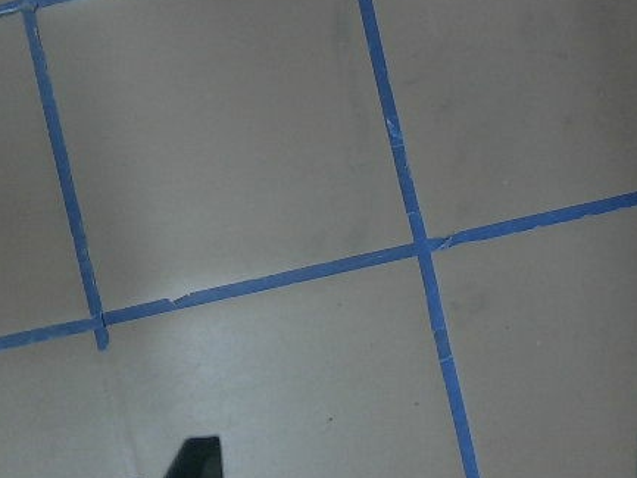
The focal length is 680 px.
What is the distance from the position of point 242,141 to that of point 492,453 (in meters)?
0.296

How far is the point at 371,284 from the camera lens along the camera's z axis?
0.506m

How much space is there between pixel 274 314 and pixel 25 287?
185 millimetres

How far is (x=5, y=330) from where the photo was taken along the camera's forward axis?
20.98 inches

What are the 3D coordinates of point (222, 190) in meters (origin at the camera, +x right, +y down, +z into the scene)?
(-0.070, -0.036, 0.510)

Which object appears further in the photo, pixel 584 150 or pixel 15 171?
pixel 15 171

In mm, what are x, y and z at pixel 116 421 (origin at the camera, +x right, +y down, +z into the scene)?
(-149, 135, 531)

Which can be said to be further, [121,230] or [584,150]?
[121,230]

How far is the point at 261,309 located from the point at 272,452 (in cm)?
10.7

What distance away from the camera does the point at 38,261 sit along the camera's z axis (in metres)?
0.526

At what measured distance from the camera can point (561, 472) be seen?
50.5 cm

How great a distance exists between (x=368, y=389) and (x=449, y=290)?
95 millimetres

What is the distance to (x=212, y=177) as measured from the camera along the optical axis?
0.510 m

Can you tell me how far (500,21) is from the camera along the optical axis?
0.481 meters

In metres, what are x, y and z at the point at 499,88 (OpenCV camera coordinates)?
(0.132, -0.109, 0.486)

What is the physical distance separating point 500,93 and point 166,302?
290 millimetres

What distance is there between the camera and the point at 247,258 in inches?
20.17

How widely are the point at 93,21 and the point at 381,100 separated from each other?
0.219m

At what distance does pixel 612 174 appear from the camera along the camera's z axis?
48.3 centimetres

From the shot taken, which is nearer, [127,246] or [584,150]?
[584,150]

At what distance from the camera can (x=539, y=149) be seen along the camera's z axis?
1.596 feet
